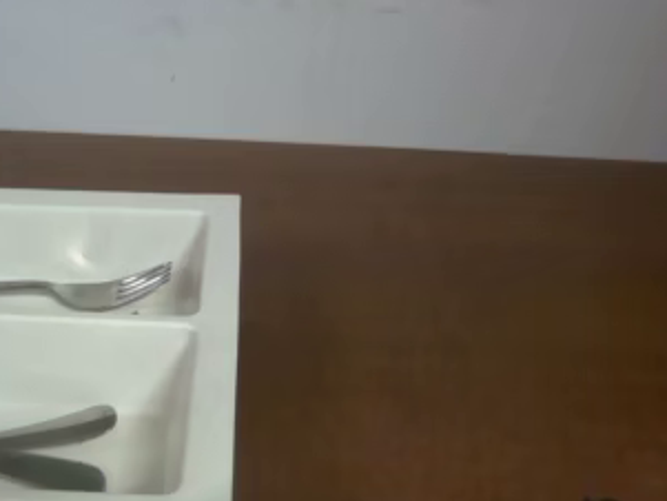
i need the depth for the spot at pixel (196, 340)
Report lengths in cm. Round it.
31

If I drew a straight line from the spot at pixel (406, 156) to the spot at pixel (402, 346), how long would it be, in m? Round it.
0.26

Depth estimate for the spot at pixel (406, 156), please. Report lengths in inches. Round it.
25

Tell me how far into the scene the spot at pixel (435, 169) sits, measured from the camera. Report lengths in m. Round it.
0.61

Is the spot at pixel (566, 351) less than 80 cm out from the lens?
Yes

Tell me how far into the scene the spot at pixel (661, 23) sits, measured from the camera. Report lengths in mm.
600

